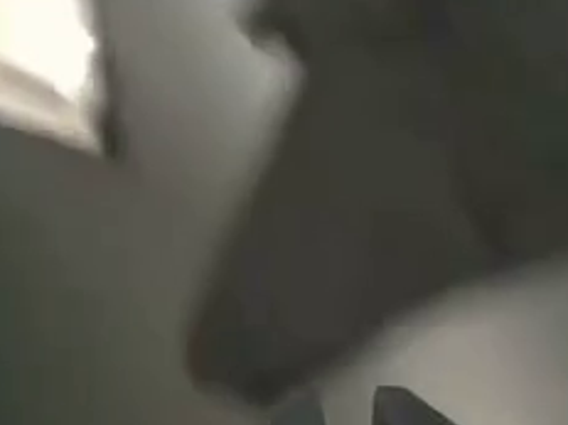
1. Less than 60 cm from the camera: is that where the spot at pixel (370, 352) is? Answer yes or no.
yes
2. What is the depth value of the spot at pixel (566, 3), in centimetres?
approximately 30.7 cm
3. Tell me the distance from the camera to the spot at pixel (549, 25). Answer in centimetres.
approximately 30.7 cm
4. Estimate how far from the lens the spot at pixel (163, 308) is. Answer in centimetres.
approximately 33.4 cm
5. I'm wondering how far the spot at pixel (566, 3) is from the spot at pixel (153, 153). Answer in centimetres.
approximately 18.3 cm
6. I'd like to know the distance between the spot at pixel (549, 25) and the spot at pixel (306, 153). Answer in centimetres.
approximately 10.4 cm
